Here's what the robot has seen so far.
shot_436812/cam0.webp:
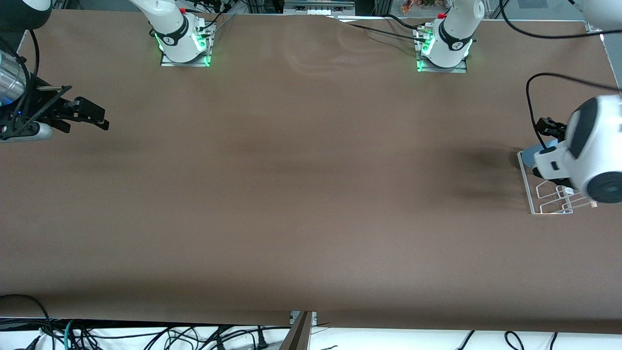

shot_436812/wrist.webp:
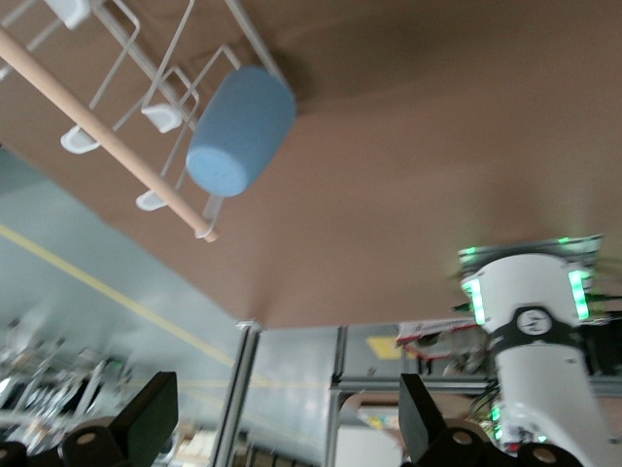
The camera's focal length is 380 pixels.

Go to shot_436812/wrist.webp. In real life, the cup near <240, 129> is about 12.0 centimetres long.
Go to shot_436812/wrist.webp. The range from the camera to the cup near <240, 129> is 29.8 centimetres.
